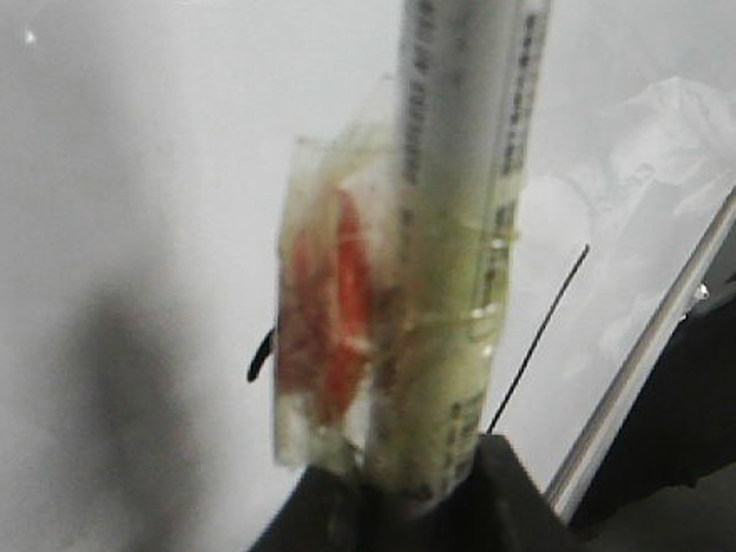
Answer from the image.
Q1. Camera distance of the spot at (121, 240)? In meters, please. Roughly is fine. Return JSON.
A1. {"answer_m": 0.14}

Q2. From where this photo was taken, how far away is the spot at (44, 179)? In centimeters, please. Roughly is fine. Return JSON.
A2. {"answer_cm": 12}

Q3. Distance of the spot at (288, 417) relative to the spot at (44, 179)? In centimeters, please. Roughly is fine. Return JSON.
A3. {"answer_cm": 5}

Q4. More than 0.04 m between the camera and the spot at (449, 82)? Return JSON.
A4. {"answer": true}

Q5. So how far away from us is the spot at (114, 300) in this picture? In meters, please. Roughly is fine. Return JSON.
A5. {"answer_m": 0.14}

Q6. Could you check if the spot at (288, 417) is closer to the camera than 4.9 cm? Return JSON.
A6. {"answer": false}

